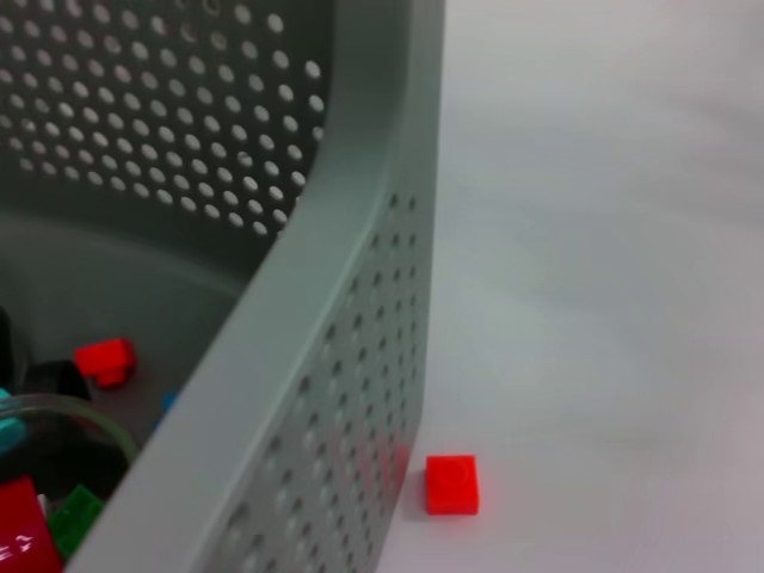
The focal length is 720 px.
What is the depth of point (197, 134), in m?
0.241
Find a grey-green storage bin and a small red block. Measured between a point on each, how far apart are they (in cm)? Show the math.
Grey-green storage bin: at (182, 134), depth ≈ 24.5 cm
Small red block: at (451, 474), depth ≈ 22.7 cm
Gap across the image ≈ 14.1 cm
Depth gap = 24.5 - 22.7 = 1.8 cm
Straight-line distance = √(gap across the image² + depth gap²) = √(14.1² + 1.8²) = 14.2 cm
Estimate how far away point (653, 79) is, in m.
0.359
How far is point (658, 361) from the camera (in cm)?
26.1
